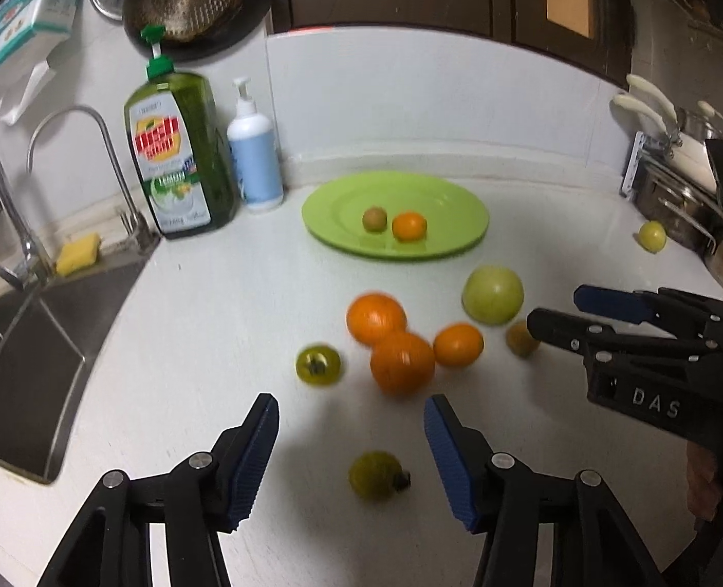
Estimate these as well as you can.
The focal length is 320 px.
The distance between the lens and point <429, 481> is 16 centimeters.
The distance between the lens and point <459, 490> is 7 centimeters.
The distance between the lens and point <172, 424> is 18 centimeters.
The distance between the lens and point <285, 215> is 40 centimeters.
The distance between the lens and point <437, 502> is 15 centimeters.
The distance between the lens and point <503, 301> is 22 centimeters.
